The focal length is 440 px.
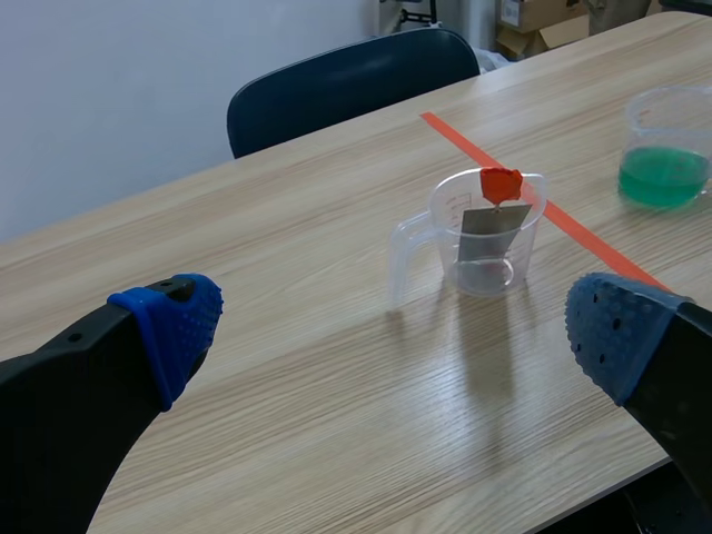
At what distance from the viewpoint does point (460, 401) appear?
1.069ft

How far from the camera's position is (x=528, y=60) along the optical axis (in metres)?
0.734

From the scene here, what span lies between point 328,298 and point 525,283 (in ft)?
0.602

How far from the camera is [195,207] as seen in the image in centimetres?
59.0

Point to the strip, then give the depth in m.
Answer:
(494, 218), 0.311 m

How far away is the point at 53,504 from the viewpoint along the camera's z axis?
0.221ft

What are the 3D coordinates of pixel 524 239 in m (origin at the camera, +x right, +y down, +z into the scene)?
(0.127, -0.028, 0.336)

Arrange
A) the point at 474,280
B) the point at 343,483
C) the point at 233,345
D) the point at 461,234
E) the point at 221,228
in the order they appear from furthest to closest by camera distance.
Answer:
1. the point at 221,228
2. the point at 233,345
3. the point at 474,280
4. the point at 461,234
5. the point at 343,483

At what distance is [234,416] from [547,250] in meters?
0.321

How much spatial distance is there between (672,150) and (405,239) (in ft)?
0.873

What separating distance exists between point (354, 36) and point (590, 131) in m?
1.610

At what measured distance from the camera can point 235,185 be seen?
612 mm

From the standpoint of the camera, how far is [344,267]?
0.454 metres

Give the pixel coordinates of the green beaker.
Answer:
(665, 151)

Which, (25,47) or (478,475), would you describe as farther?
(25,47)

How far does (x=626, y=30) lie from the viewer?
75.2 cm

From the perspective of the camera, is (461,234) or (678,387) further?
(461,234)

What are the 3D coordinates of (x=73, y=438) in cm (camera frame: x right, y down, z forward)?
(-4.7, 2.7, 7.1)

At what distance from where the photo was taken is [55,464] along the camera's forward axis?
2.65 inches
